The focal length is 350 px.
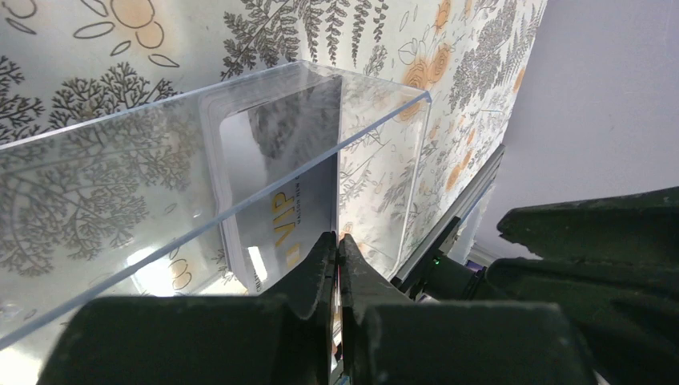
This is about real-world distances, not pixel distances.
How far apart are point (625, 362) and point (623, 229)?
41 millimetres

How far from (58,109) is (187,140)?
0.04m

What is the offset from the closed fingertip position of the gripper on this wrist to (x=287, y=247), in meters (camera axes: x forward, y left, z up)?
(0.006, 0.022, -0.004)

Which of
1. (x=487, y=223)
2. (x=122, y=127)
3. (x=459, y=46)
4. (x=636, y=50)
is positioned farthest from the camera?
(x=487, y=223)

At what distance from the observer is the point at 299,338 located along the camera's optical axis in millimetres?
44

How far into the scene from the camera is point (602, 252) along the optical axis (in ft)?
0.39

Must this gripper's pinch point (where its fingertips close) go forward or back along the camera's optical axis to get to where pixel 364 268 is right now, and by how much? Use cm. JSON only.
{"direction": "back", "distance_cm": 4.9}

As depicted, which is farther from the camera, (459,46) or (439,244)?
(439,244)

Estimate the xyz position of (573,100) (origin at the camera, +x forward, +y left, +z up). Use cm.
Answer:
(54.0, -36.8, 15.1)

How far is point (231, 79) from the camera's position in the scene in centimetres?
12.8

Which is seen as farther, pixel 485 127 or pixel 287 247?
pixel 485 127

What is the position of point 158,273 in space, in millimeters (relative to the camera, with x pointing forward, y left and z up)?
(137, 73, -31)

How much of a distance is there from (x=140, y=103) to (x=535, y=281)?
5.27 inches

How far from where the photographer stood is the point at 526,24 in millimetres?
435

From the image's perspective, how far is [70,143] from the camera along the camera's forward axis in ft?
0.31

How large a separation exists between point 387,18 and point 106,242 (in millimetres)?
173

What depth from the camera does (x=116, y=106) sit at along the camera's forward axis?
3.97 inches

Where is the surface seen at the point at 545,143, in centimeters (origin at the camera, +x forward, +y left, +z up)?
(60.9, -36.5, 9.3)

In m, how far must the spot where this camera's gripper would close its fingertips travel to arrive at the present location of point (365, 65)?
0.10

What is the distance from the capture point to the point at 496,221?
2.545ft

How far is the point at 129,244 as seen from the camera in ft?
0.40

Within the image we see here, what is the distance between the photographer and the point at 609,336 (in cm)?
9.6

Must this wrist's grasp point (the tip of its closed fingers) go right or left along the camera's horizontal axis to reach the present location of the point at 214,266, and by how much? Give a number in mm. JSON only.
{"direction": "left", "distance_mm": 58}

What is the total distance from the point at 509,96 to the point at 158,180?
1.748ft

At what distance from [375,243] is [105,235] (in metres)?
0.24

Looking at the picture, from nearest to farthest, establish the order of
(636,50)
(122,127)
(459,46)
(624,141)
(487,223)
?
(122,127), (459,46), (636,50), (624,141), (487,223)

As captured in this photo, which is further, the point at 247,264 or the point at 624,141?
the point at 624,141
